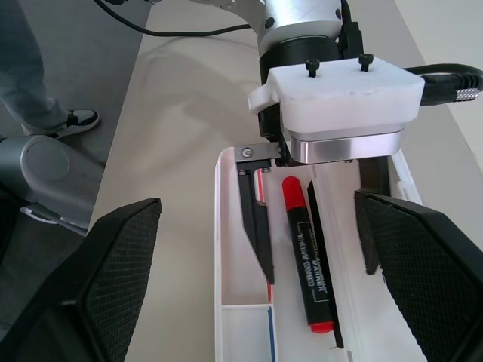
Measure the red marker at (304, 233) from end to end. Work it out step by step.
Actual size ≈ 12.9 cm
Endpoints: (293, 176), (323, 333)
Apparent size = √((323 − 293)² + (333 − 176)²) = 160 px
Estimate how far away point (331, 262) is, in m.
0.234
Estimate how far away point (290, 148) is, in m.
0.123
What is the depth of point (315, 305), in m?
0.213
